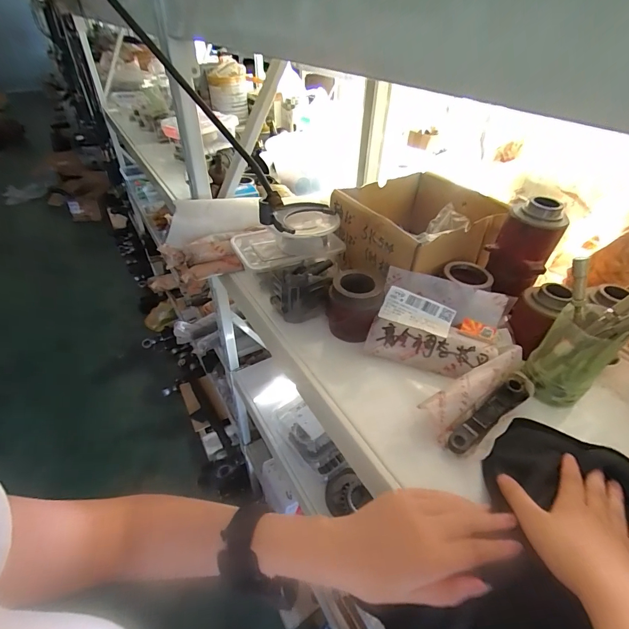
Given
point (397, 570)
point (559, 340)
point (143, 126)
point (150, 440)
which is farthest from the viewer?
point (150, 440)

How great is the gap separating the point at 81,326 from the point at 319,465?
1.94m

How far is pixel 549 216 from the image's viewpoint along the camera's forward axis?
1.407 ft

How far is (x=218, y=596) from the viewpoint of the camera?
1122mm

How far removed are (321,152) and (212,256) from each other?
2.768 feet

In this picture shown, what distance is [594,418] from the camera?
41.1 centimetres

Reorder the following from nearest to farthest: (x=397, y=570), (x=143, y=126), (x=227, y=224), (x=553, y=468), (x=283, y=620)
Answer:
(x=397, y=570) < (x=553, y=468) < (x=227, y=224) < (x=283, y=620) < (x=143, y=126)

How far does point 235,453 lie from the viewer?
50.10 inches

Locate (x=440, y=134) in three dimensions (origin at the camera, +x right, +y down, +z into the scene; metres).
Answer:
(0.776, -1.115, 2.184)

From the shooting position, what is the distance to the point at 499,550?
27.7 centimetres

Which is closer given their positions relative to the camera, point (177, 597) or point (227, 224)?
point (227, 224)

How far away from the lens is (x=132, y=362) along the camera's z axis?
6.060 ft

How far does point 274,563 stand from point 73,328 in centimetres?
222.8

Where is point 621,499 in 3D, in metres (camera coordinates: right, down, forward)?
(0.280, 0.169, 0.322)

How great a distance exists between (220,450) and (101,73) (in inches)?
65.97

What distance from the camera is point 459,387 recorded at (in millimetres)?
383

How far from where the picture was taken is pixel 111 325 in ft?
6.62

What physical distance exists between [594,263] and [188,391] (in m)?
1.36

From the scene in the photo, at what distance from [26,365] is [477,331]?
220.8 cm

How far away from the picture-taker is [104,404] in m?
1.79

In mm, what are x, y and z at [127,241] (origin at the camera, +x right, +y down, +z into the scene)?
(-1308, -508, 2465)

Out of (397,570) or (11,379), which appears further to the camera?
(11,379)

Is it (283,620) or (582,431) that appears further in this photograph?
(283,620)
